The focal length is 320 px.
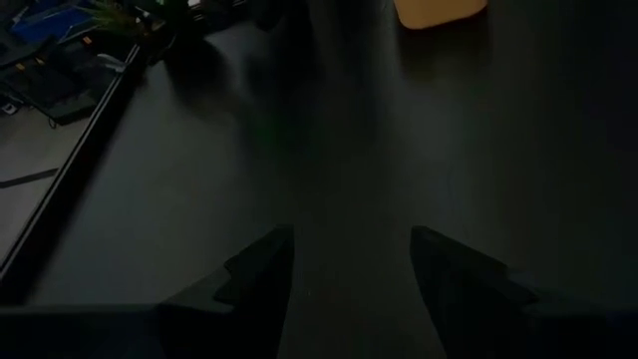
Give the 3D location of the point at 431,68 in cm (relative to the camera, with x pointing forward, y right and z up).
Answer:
(30.8, 10.5, 10.9)

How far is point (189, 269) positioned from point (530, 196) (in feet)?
0.86

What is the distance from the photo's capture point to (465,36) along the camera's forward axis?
12.53 inches

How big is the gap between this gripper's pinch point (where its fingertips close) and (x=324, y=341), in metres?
0.12

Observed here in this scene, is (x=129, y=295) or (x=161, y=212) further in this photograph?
(x=161, y=212)

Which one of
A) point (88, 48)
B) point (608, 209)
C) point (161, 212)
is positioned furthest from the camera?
point (88, 48)

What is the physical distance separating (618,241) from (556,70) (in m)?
0.15

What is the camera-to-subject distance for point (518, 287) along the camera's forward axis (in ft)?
0.21

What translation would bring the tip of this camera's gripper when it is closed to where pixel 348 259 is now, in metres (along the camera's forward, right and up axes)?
(0.120, 0.009, -0.036)

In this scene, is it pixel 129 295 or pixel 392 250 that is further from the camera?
pixel 129 295

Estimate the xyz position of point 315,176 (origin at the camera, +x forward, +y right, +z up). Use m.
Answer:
(0.282, -0.005, 0.005)

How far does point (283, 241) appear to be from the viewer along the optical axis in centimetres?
9.0

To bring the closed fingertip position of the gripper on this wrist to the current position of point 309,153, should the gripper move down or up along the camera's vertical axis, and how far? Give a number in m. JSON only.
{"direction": "up", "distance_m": 0.046}

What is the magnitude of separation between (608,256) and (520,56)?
0.602 feet

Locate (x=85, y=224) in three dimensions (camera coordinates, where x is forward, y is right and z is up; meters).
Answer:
(0.350, -0.258, -0.047)

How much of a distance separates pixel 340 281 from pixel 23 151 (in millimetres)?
3153

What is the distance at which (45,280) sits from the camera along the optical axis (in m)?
0.32

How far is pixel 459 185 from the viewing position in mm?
232

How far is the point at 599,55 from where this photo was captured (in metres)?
0.25

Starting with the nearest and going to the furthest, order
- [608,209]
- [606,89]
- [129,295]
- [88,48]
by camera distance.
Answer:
[608,209], [606,89], [129,295], [88,48]

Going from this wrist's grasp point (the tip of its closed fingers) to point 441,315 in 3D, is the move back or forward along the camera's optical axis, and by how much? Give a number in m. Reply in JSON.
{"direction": "back", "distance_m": 0.024}

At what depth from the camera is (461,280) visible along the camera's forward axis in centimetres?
7.5

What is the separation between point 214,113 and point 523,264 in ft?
1.13

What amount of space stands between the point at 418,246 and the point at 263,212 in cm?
19.5

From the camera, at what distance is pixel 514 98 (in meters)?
0.26

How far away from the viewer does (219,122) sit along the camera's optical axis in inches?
14.70

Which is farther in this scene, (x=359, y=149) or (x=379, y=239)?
(x=359, y=149)
